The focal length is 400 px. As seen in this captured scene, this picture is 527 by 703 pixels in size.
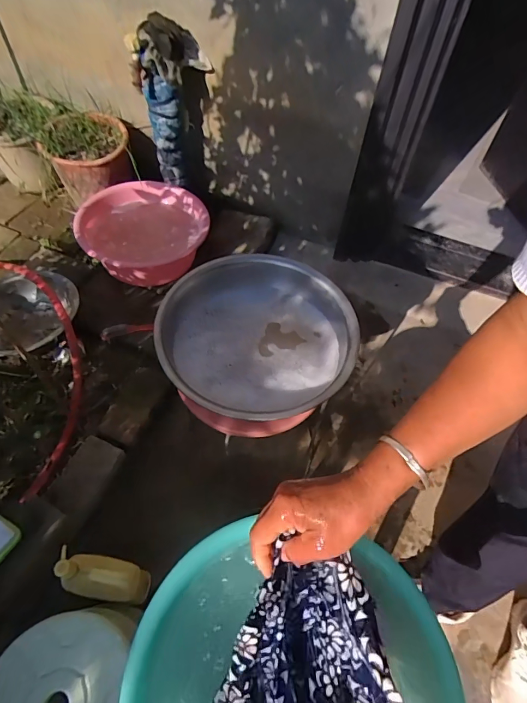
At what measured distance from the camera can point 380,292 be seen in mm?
1488

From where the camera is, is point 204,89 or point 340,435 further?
point 204,89

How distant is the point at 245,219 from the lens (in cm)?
160.4

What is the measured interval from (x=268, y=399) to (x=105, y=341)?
2.644 feet

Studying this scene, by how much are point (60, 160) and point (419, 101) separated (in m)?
1.179

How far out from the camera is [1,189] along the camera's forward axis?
1.701 metres

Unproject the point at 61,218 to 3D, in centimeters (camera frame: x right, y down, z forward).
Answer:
(-81.7, -53.7, 163.1)

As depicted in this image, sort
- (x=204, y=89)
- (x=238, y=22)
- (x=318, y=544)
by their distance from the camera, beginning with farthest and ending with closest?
1. (x=204, y=89)
2. (x=238, y=22)
3. (x=318, y=544)

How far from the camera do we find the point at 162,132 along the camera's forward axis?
1.364 metres

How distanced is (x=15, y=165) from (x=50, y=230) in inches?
10.09

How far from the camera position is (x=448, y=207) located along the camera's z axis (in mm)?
1739

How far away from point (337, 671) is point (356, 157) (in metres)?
1.295

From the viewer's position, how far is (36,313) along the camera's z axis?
1380 mm

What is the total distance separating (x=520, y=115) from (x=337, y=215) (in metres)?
0.896

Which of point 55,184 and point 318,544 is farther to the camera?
point 55,184

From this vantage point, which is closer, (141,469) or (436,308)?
(141,469)

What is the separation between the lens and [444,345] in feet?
4.511

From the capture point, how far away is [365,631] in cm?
36.8

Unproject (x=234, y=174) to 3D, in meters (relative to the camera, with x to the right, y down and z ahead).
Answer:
(-0.108, -0.667, 1.521)

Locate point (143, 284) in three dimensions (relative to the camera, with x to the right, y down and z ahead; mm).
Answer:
(-423, -238, 1426)

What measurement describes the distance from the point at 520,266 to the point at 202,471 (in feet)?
3.199

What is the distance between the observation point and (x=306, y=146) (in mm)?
1336

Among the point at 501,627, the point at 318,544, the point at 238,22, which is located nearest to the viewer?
the point at 318,544
